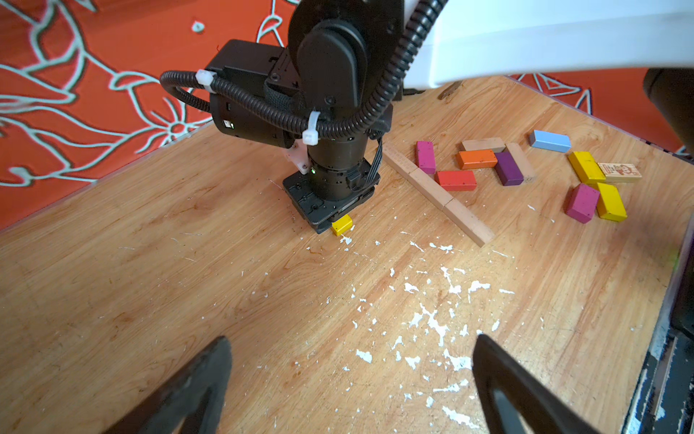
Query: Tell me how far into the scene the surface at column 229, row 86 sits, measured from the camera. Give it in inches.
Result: 7.2
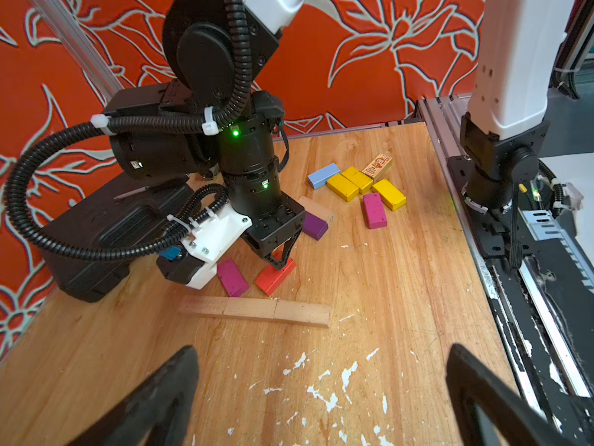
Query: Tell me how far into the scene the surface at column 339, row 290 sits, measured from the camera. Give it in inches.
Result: 14.1
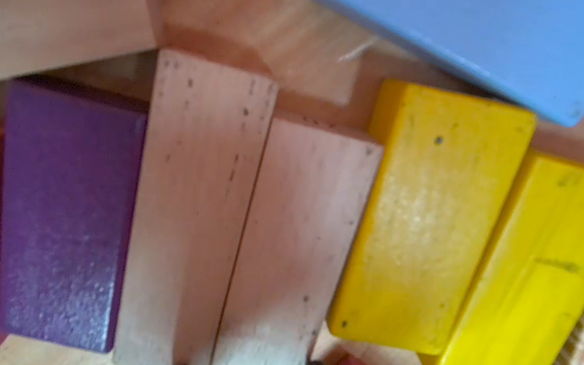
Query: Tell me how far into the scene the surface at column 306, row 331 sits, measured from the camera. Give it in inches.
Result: 3.7
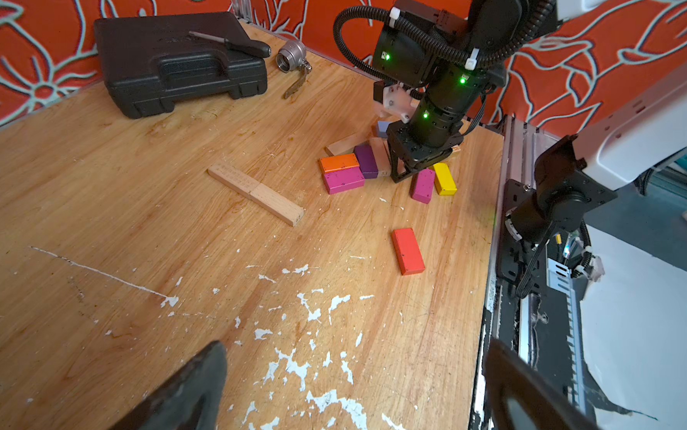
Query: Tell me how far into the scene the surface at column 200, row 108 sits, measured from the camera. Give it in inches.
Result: 18.5
